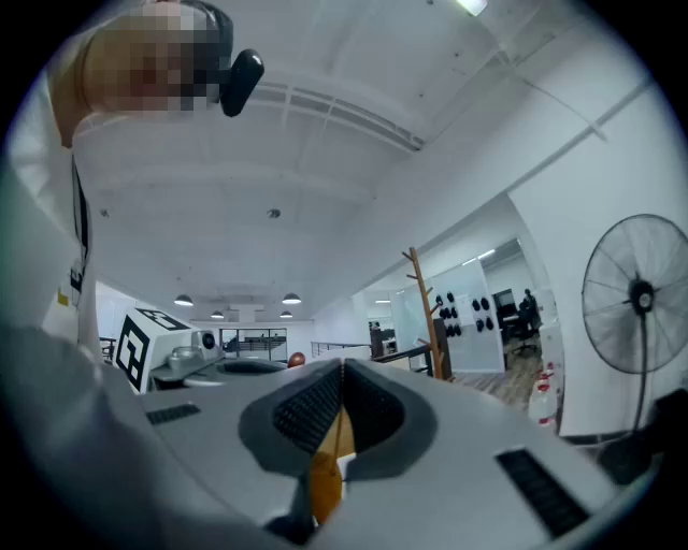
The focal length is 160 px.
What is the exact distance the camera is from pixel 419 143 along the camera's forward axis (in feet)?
5.633

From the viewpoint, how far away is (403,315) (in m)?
4.583

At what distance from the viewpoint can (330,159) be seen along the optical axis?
2.112 m

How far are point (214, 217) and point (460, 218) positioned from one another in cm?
392.7

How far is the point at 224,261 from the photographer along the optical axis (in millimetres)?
3873

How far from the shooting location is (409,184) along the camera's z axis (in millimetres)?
2053

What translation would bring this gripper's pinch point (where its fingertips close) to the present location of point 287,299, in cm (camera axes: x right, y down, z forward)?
(-156.9, 54.1, 414.9)

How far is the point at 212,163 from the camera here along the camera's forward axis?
171.5 cm

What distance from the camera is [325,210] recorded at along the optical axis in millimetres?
2995

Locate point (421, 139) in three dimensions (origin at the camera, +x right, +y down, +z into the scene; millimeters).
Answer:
(1010, -1833, 1647)

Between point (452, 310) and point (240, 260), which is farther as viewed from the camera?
point (240, 260)

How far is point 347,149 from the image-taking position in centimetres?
199.2

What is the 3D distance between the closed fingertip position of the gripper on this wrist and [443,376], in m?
2.130

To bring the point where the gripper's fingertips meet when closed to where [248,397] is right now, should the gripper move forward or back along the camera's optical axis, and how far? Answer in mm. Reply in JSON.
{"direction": "back", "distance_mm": 57}

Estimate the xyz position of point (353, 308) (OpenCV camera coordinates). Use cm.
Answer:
(19.6, 81.7, 415.4)

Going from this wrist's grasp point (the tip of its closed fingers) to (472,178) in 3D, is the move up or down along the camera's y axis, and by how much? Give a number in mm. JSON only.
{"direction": "up", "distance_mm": 1040}

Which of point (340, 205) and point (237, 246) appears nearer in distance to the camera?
point (340, 205)

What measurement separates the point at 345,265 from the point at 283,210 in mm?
1835

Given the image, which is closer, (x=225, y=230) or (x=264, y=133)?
(x=264, y=133)

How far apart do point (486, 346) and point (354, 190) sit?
3951mm

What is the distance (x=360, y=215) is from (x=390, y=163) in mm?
1212

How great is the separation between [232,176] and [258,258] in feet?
8.004

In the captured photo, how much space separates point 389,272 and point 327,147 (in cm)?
214.7

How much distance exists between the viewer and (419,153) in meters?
1.822

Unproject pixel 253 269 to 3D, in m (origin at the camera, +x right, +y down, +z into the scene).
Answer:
(-2.768, -0.249, 4.487)

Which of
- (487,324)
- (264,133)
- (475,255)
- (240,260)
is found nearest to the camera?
(264,133)

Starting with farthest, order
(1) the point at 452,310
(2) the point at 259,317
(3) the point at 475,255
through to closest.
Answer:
(2) the point at 259,317, (1) the point at 452,310, (3) the point at 475,255
